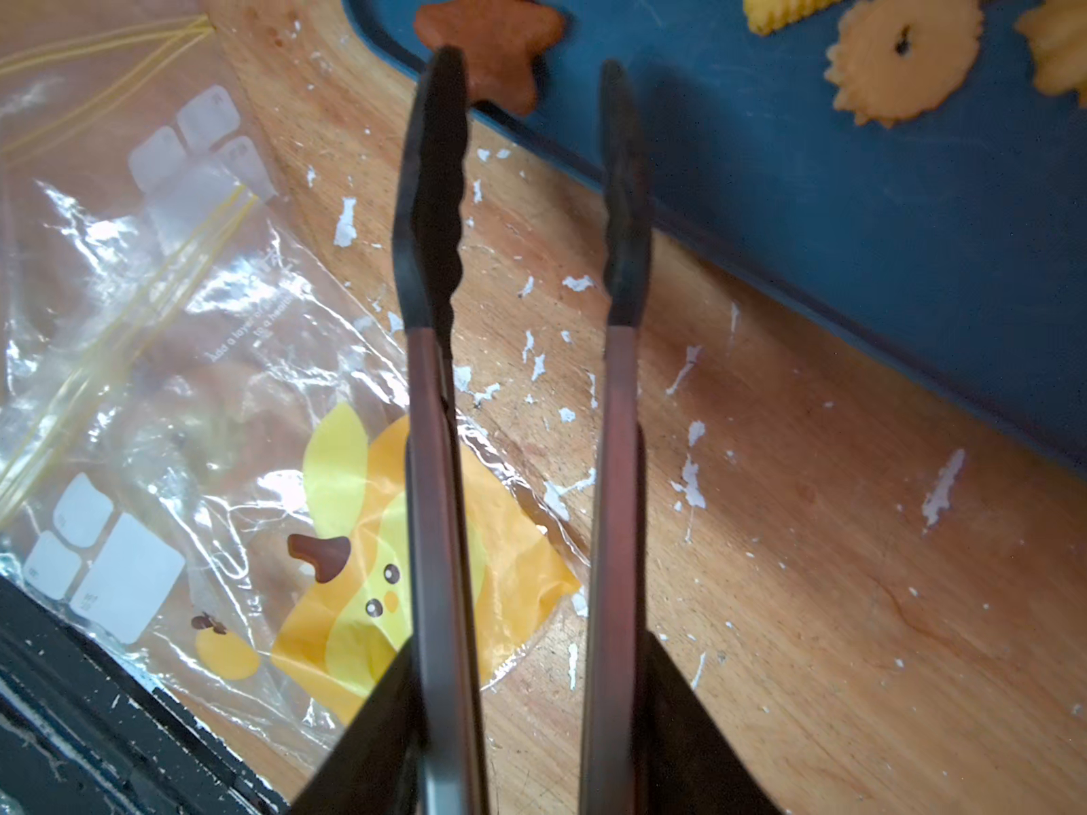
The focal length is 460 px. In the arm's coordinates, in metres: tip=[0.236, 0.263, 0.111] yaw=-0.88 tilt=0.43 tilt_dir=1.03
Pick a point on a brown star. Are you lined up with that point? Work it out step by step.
Brown star: pixel (503, 32)
Going straight down, the gripper lands at: (570, 511)
Offset right in the image ~ -0.025 m
Offset up in the image ~ 0.170 m
Image right, in the arm's axes = (cos(yaw), sin(yaw)) = (cos(-0.88), sin(-0.88)) = (0.637, -0.771)
Image up, in the arm's axes = (-sin(yaw), cos(yaw)) = (0.771, 0.637)
Move = offset right * image right + offset up * image up = -0.025 * (0.637, -0.771) + 0.170 * (0.771, 0.637) = (0.115, 0.128) m
Target = tip + move = (0.236, 0.263) + (0.115, 0.128) = (0.351, 0.391) m
Distance to move = sqrt(0.115**2 + 0.128**2) = 0.172 m
Lined up (within 0.02 m)? 0.172 >= 0.02, so no
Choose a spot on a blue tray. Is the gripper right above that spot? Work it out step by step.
Blue tray: pixel (983, 239)
Going straight down, the gripper lands at: (570, 511)
Offset right in the image ~ 0.143 m
Offset up in the image ~ 0.099 m
Image right, in the arm's axes = (cos(yaw), sin(yaw)) = (cos(-0.88), sin(-0.88)) = (0.637, -0.771)
Image up, in the arm's axes = (-sin(yaw), cos(yaw)) = (0.771, 0.637)
Move = offset right * image right + offset up * image up = 0.143 * (0.637, -0.771) + 0.099 * (0.771, 0.637) = (0.167, -0.047) m
Target = tip + move = (0.236, 0.263) + (0.167, -0.047) = (0.403, 0.216) m
Distance to move = sqrt(0.167**2 + (-0.047)**2) = 0.173 m
Lined up (within 0.02 m)? 0.173 >= 0.02, so no
